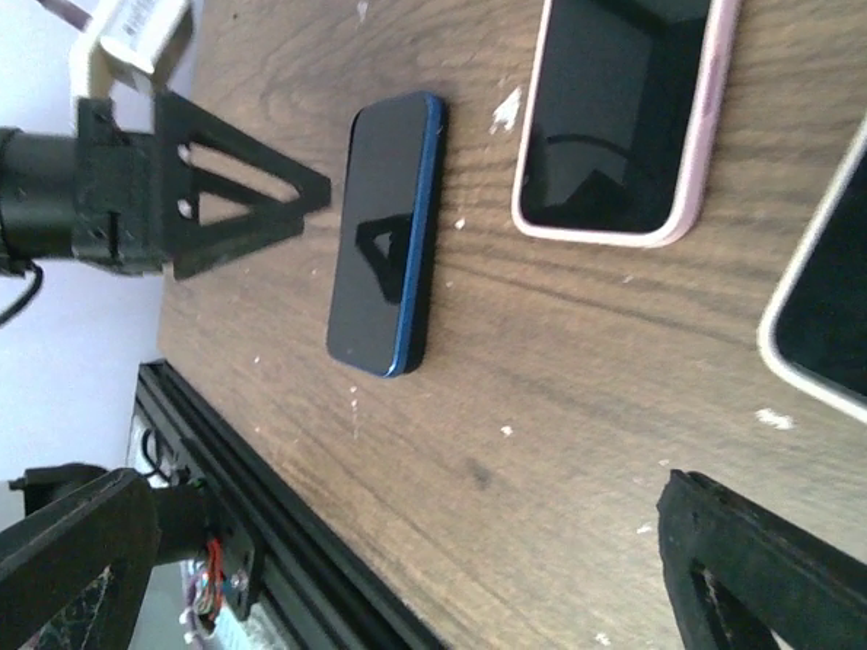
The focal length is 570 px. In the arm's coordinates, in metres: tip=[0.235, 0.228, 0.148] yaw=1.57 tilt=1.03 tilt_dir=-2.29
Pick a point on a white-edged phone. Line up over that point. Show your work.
White-edged phone: pixel (813, 325)
Spot straight below the gripper: (742, 452)
Gap right in the picture ≈ 0.026 m
Gap up in the picture ≈ 0.037 m
Picture right, in the arm's axes = (cos(yaw), sin(yaw)) = (cos(1.57), sin(1.57)) = (0.001, 1.000)
Picture up, in the arm's axes = (-sin(yaw), cos(yaw)) = (-1.000, 0.001)
Move = gap right · picture right + gap up · picture up = 0.026 · (0.001, 1.000) + 0.037 · (-1.000, 0.001) = (-0.037, 0.026) m
Goal = tip + move = (0.235, 0.228) + (-0.037, 0.026) = (0.198, 0.254) m
Length of the move = √((-0.037)² + 0.026²) = 0.045 m
Lined up before the move (within 0.02 m)? 0.045 ≥ 0.02, so no
